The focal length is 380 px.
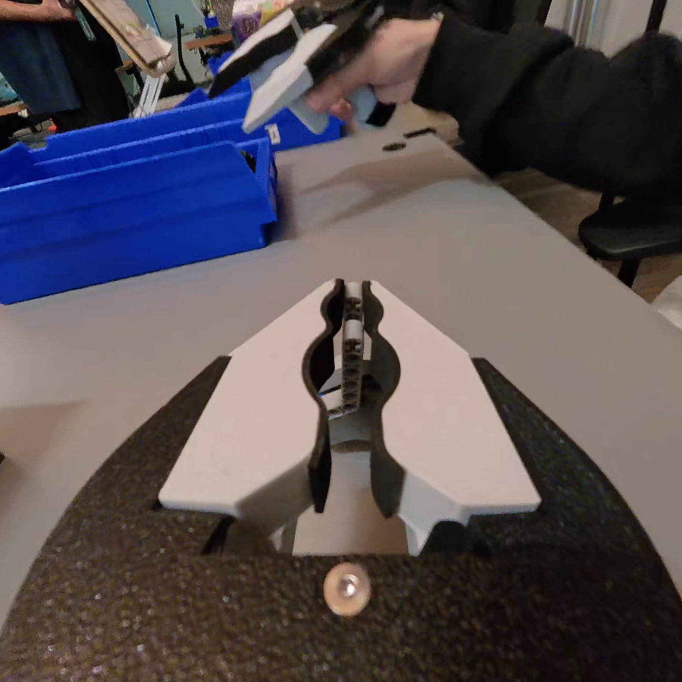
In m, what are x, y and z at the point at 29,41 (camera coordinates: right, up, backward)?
(-1.155, 1.115, -1.402)

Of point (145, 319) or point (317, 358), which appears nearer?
point (317, 358)

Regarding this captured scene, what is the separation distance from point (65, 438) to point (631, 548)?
0.28 meters

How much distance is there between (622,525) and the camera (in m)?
0.06

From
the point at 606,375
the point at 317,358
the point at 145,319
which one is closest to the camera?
the point at 317,358

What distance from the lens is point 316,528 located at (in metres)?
0.17

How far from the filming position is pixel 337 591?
0.05m

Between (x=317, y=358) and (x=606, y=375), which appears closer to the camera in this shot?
(x=317, y=358)

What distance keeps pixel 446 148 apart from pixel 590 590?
1.760 ft

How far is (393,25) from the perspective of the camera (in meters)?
0.31

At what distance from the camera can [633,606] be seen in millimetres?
53

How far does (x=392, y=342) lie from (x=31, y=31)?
6.730ft

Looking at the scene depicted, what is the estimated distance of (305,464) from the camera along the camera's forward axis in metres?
0.07

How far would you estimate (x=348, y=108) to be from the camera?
36.6cm

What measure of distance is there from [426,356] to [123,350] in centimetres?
27.4

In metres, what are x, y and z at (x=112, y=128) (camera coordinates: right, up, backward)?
(-0.275, 0.257, -0.457)

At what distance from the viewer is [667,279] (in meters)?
1.25

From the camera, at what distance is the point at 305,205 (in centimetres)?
43.7

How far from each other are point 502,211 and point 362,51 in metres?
0.18

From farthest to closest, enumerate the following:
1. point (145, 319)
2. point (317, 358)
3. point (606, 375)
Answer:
1. point (145, 319)
2. point (606, 375)
3. point (317, 358)

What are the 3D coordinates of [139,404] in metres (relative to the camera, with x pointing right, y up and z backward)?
(-0.129, -0.040, -0.252)

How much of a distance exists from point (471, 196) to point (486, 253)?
11.1 cm
